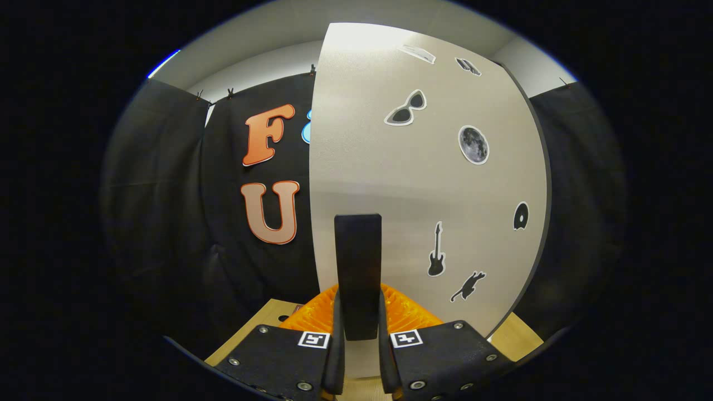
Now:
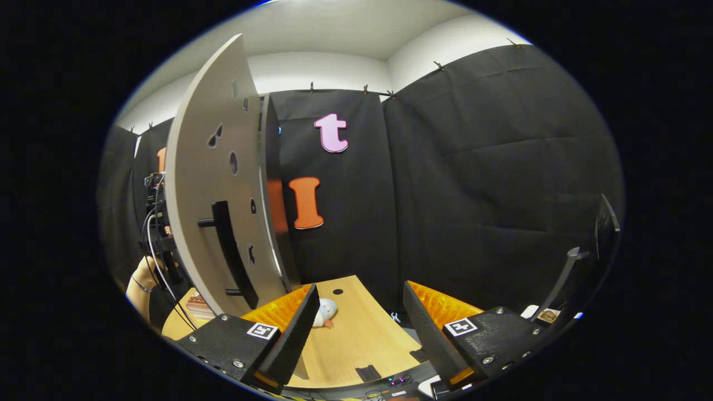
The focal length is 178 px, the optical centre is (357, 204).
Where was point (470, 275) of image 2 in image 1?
out of view
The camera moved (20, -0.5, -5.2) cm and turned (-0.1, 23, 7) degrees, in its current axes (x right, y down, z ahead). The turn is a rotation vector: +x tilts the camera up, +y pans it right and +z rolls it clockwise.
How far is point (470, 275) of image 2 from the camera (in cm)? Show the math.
Same point in image 1: out of view, so can't triangulate
Estimated depth ≈ 27.4 cm
